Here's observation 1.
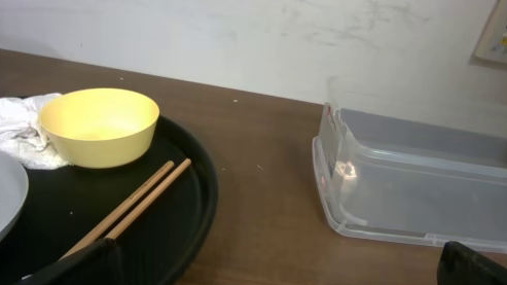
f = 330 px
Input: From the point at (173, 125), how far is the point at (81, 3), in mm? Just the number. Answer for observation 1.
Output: 317
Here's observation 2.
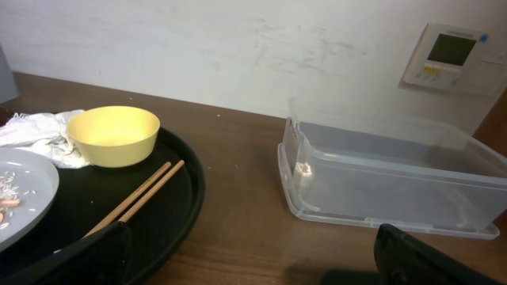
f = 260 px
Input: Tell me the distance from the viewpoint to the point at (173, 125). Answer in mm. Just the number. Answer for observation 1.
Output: 429
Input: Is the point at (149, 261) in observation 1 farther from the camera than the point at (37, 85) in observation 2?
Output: No
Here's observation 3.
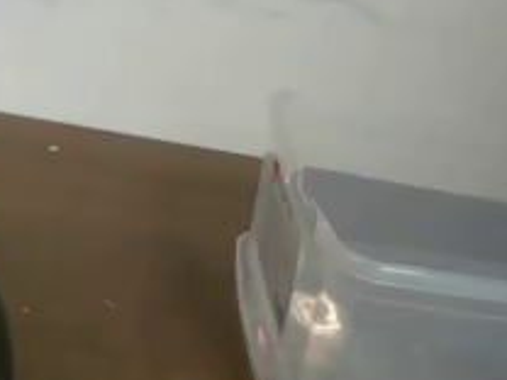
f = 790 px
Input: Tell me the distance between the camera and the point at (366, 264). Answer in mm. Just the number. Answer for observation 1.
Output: 310
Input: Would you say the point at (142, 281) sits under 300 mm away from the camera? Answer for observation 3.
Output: No
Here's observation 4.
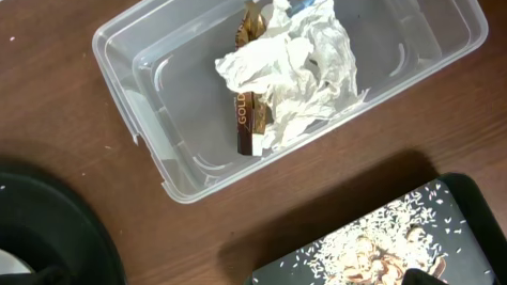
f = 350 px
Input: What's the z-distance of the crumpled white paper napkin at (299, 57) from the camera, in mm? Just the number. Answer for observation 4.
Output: 391
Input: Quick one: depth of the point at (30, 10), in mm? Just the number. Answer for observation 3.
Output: 572
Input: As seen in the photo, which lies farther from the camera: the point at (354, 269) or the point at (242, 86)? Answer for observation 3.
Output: point at (242, 86)
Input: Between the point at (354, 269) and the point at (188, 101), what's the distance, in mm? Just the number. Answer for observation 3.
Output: 346
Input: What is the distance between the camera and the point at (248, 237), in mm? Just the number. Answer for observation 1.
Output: 323
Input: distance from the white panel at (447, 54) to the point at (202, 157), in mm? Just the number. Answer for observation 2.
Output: 558
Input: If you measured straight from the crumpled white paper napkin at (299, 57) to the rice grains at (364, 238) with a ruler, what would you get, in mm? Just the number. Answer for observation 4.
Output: 217
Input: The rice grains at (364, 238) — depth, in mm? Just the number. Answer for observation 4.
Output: 397
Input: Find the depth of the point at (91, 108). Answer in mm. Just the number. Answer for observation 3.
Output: 609
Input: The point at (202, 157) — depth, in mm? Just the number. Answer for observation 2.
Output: 430
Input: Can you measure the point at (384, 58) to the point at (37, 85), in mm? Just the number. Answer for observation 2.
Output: 756
